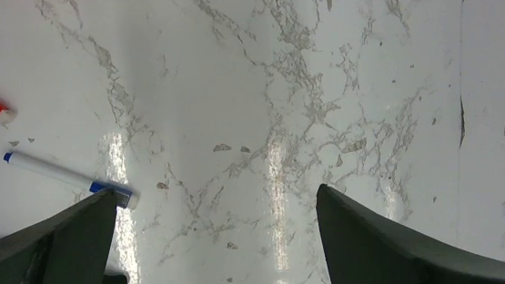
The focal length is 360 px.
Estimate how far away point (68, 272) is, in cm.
10.2
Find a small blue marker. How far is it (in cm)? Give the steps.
Pixel: (127, 198)
Endpoints: (8, 152), (136, 201)
Apparent span = sqrt((136 - 8)**2 + (201 - 152)**2) = 137 px
Physical span ~ 11.0 cm
Depth = focal length * physical span / apparent span = 360 * 11.0 / 137 = 28.9 cm
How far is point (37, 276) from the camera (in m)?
0.08
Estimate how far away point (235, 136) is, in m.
0.32
